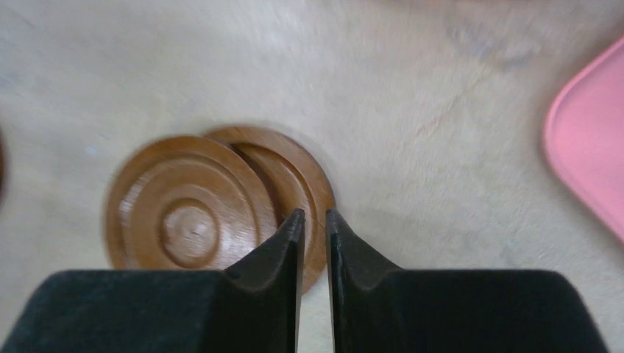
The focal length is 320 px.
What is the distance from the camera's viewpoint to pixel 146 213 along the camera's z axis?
7.41 inches

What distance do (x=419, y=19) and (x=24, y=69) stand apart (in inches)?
10.30

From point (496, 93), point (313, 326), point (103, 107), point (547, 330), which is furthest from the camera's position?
point (103, 107)

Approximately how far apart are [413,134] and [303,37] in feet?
0.271

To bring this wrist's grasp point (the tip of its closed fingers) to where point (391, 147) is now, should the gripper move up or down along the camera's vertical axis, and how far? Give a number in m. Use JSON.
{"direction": "up", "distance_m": 0.034}

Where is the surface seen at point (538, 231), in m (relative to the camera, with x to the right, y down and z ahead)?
(0.114, 0.026, 0.164)

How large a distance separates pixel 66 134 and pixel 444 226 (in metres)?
0.250

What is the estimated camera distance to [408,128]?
6.82 inches

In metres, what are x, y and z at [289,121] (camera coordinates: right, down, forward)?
(-0.017, -0.035, 0.185)

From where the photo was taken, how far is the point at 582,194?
15.2cm

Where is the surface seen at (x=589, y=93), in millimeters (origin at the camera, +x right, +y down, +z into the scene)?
(131, -43, 153)

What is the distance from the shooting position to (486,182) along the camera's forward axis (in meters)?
0.167

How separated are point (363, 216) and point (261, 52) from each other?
112mm

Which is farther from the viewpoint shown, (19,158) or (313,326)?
(19,158)

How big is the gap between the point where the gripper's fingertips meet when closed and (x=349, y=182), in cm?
4.0

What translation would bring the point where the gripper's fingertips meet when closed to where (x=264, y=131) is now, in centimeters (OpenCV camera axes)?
(-2.9, -4.4, 3.2)

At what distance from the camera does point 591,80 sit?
0.152m

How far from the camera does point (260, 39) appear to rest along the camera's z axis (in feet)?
0.610

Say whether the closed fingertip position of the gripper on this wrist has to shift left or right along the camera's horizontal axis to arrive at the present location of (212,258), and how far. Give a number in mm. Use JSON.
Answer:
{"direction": "left", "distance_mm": 59}

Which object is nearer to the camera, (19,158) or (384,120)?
(384,120)

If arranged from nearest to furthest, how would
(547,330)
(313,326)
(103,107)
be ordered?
(547,330), (313,326), (103,107)

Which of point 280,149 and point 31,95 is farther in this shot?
point 31,95

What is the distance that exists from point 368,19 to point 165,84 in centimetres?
12.9

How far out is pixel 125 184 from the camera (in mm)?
187

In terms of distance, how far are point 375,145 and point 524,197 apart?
81 mm

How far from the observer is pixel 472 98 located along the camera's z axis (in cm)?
16.6

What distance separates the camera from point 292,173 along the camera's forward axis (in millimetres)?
181
